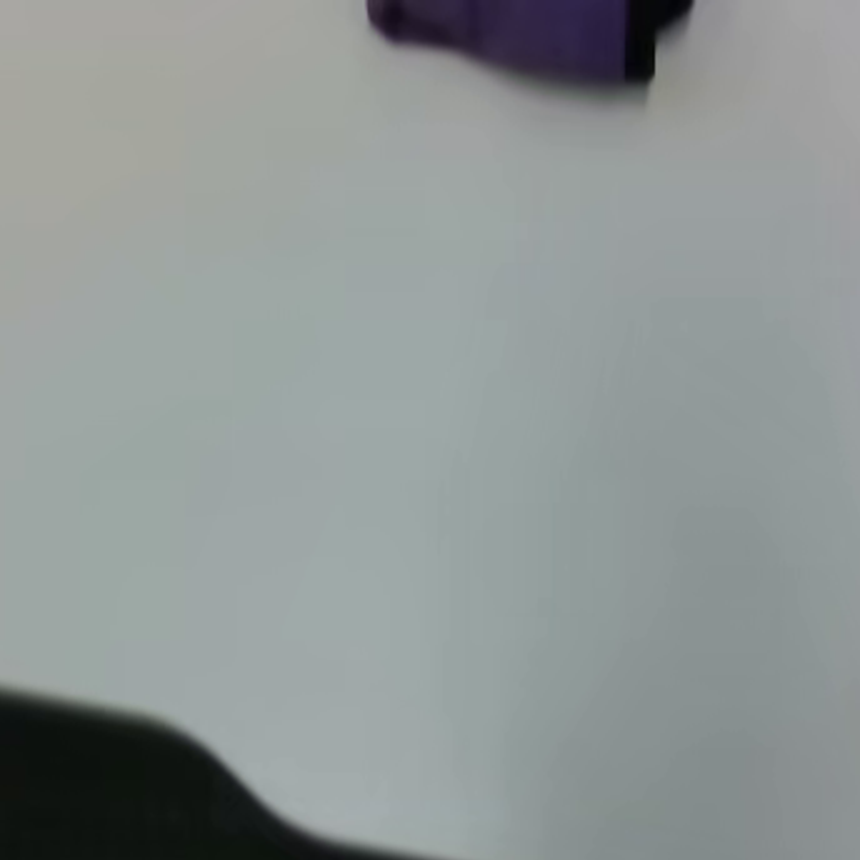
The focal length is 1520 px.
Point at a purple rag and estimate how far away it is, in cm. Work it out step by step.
Position in the image: (563, 38)
Edge pixels: (398, 41), (653, 41)
Size in the image = 653 - 398 = 255 px
Physical size: about 8.5 cm
Depth = focal length * physical size / size in the image = 1520 * 8.5 / 255 = 50.7 cm
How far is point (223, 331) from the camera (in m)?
0.496
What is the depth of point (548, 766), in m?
0.456
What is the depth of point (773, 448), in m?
0.480
